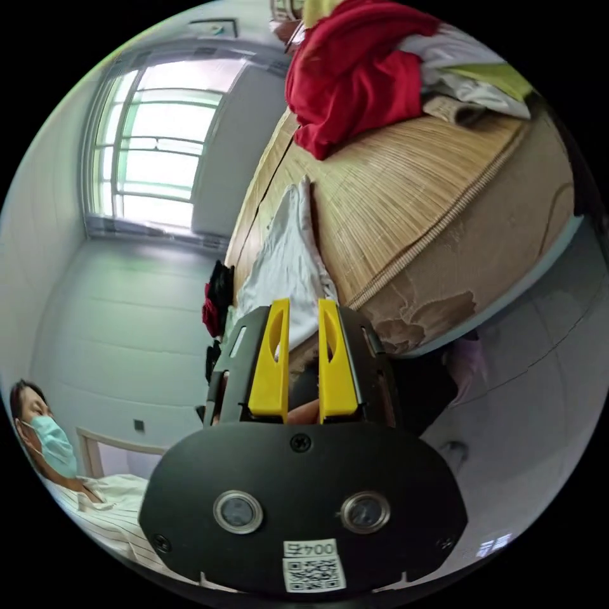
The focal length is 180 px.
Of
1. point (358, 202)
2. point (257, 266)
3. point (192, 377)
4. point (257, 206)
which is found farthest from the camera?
point (192, 377)

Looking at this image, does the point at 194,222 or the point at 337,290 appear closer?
the point at 337,290

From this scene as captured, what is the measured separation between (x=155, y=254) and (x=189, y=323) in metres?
1.73

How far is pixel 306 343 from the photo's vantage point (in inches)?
12.85

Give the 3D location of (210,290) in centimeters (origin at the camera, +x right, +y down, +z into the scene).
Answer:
(-77.6, -16.1, 136.1)

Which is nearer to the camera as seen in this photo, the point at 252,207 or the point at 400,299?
the point at 400,299

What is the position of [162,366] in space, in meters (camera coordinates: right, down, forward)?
(-1.987, 0.801, 1.966)

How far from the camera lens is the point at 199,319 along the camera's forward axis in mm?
2576

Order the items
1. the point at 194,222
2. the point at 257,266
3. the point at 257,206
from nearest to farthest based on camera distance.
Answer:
1. the point at 257,266
2. the point at 257,206
3. the point at 194,222

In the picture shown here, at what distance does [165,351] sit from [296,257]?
8.942ft

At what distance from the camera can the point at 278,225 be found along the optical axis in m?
0.51

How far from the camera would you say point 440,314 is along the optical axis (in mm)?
227

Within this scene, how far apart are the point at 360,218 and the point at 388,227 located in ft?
0.22

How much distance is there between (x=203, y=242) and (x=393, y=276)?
12.406 feet

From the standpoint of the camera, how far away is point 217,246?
10.566 ft

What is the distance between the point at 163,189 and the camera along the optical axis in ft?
7.07

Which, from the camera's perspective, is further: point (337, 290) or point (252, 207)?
point (252, 207)

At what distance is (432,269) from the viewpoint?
0.587 ft

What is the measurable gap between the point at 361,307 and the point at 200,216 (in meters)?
3.60

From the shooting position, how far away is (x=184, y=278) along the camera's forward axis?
2816mm

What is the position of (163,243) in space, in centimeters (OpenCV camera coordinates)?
(-288.1, -136.7, 285.1)

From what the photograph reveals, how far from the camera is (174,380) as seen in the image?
1957mm

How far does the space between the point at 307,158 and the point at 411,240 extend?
1.849ft
